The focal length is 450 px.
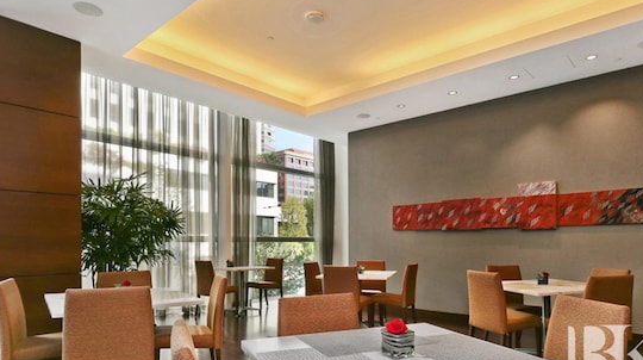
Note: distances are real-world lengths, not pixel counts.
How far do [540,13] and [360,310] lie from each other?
166 inches

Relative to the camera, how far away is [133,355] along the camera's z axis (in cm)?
297

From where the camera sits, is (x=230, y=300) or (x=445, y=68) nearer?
(x=445, y=68)

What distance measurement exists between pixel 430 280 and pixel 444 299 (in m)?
0.37

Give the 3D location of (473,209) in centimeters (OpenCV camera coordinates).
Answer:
(232, 45, 696)

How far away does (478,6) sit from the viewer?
4977mm

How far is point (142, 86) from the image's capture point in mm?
5997

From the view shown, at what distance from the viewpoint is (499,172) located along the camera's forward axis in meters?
6.80

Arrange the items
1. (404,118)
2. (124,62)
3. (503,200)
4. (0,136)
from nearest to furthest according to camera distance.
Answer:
1. (0,136)
2. (124,62)
3. (503,200)
4. (404,118)

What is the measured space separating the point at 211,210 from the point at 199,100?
2.42 metres

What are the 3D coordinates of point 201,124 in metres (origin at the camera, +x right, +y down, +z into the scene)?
(-2.27, -1.05, 8.35)

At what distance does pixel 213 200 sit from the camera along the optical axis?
8.38 metres

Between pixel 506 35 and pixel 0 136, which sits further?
pixel 506 35

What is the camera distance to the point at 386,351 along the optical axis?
5.88 feet

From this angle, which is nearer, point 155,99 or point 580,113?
point 580,113

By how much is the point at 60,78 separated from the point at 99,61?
2.48ft

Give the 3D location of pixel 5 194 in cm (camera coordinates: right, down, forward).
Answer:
(-297, 14, 408)

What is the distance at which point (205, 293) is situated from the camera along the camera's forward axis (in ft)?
23.8

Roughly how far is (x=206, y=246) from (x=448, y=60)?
207 inches

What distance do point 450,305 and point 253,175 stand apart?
4507mm

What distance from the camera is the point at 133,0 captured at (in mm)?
3956

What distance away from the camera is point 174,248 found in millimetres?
7666

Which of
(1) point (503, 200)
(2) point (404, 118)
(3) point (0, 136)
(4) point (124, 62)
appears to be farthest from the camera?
(2) point (404, 118)
